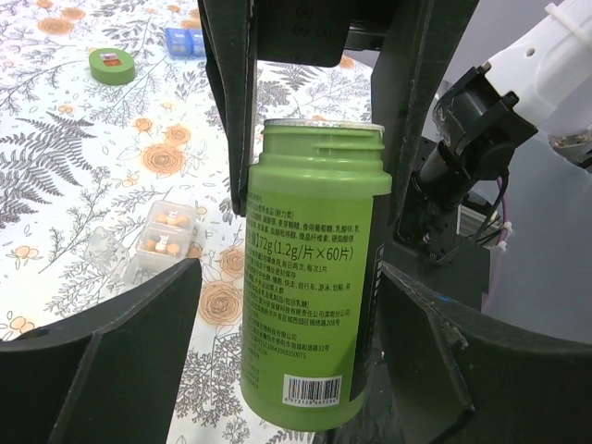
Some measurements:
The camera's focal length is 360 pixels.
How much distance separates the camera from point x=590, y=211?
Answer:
About 52.3 cm
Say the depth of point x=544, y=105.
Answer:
About 31.4 cm
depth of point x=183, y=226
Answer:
About 31.7 cm
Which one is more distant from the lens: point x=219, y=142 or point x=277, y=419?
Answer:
Point x=219, y=142
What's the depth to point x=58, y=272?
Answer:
About 28.7 cm
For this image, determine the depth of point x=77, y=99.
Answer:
About 39.9 cm
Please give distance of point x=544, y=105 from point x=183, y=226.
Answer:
About 33.3 cm
